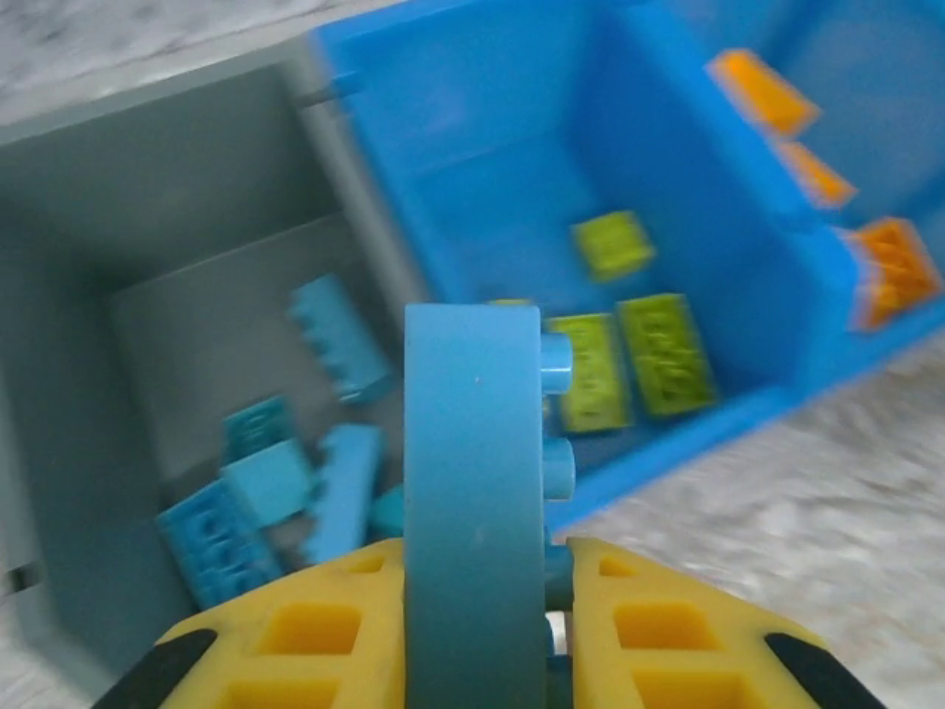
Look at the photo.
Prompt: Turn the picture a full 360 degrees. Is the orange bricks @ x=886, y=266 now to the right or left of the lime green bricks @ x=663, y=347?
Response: right

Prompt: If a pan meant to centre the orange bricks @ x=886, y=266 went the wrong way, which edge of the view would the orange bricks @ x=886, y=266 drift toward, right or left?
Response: right

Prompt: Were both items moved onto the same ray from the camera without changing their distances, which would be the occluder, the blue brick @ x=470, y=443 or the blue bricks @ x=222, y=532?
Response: the blue brick

